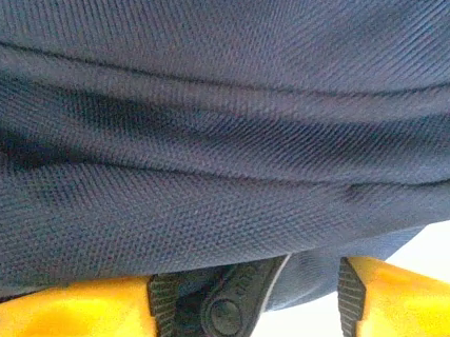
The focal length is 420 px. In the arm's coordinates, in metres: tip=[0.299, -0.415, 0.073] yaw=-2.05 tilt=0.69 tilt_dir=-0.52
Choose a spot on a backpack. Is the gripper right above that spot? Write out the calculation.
Backpack: pixel (192, 75)
Spot straight below the gripper: (256, 276)
Gap right in the image ≈ -0.013 m
Gap up in the image ≈ 0.036 m
Image right, in the arm's axes = (cos(yaw), sin(yaw)) = (cos(-2.05), sin(-2.05)) = (-0.461, -0.887)
Image up, in the arm's axes = (-sin(yaw), cos(yaw)) = (0.887, -0.461)
Move = gap right · image right + gap up · image up = -0.013 · (-0.461, -0.887) + 0.036 · (0.887, -0.461) = (0.038, -0.005) m
Goal = tip + move = (0.299, -0.415) + (0.038, -0.005) = (0.337, -0.420) m
Length of the move = √(0.038² + (-0.005)²) = 0.038 m
Lined up (within 0.02 m)? 0.038 ≥ 0.02, so no
